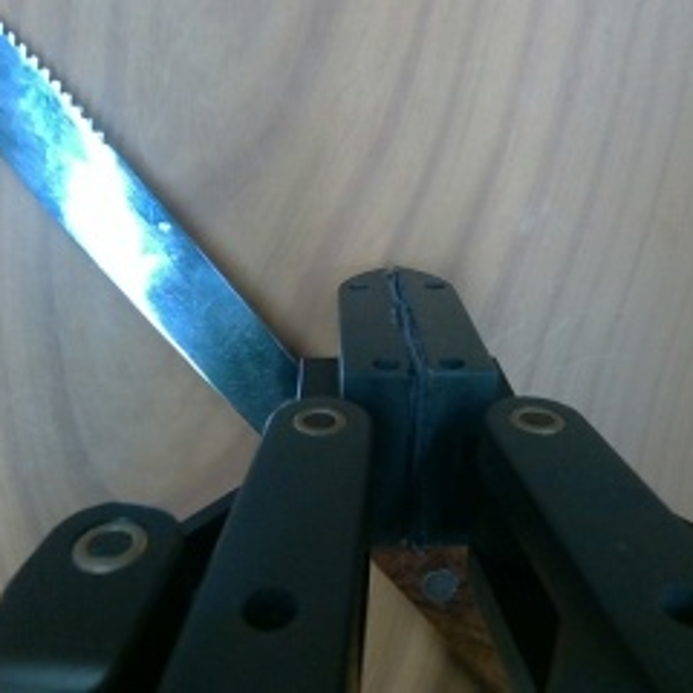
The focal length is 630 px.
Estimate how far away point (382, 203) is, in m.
0.11
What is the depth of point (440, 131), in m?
0.10
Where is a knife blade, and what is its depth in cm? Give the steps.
Location: (30, 119)
Edge pixels: (57, 223), (125, 165)
Span in the image = sqrt((125 - 57)**2 + (223 - 165)**2) = 89 px
True span ~ 1.5 cm
Depth = focal length * true span / span in the image = 630 * 1.5 / 89 = 10.6 cm
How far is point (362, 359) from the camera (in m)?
0.08
